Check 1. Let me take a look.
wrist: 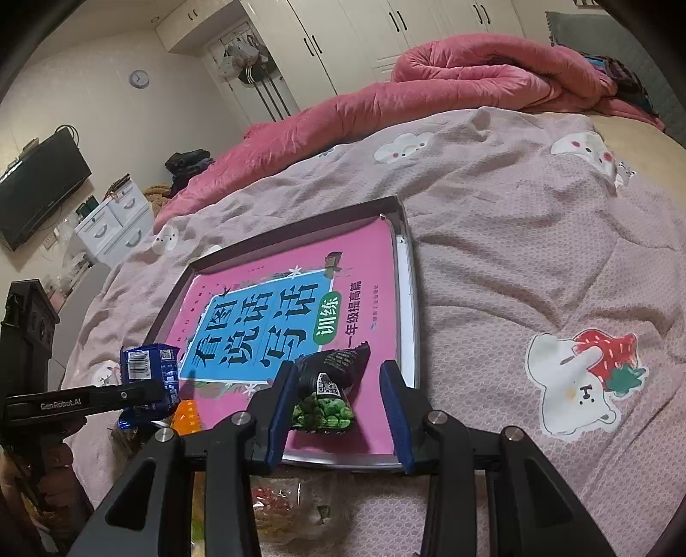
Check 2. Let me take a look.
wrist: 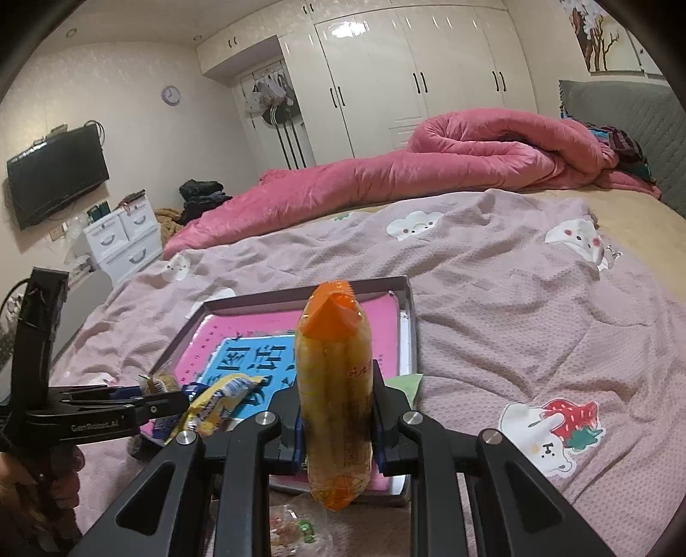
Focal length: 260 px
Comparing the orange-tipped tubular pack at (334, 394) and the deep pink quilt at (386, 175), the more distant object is the deep pink quilt.
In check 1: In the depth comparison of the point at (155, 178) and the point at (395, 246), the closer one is the point at (395, 246).
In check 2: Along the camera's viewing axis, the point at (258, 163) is 3.07 m out.
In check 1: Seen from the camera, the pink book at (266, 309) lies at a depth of 0.24 m.
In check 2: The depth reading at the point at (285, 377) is 0.25 m.
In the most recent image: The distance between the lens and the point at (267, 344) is 0.30 m.
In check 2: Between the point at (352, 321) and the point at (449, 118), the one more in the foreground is the point at (352, 321).
